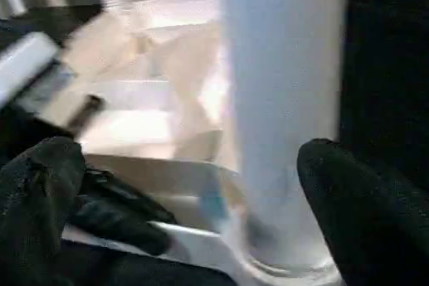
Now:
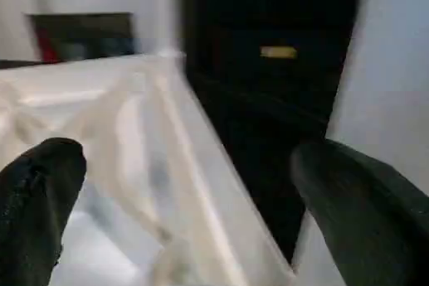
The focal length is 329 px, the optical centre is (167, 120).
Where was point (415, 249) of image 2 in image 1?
on the gripper
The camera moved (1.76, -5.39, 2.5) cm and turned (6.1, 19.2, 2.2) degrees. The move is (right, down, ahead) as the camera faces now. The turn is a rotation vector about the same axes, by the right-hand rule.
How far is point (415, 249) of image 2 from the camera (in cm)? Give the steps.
Same point in image 1: it moves with the camera, so can't triangulate
Depth by eye ≈ 5.7 cm
